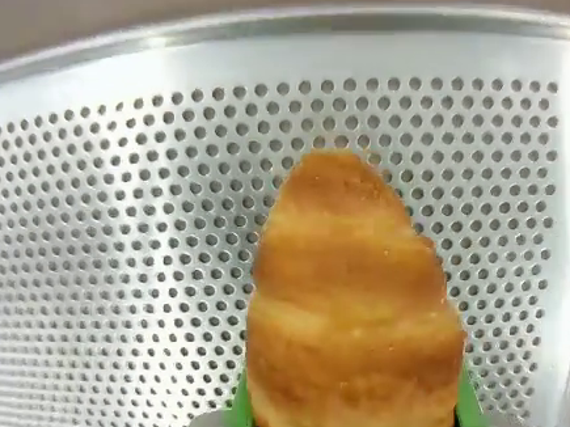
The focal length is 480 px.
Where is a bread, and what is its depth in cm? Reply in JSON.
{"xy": [357, 334], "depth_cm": 9.5}
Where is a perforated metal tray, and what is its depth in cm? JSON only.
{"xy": [109, 170], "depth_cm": 17.1}
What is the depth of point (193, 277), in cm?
18.7
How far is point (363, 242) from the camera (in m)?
0.10
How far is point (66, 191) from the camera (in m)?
0.17
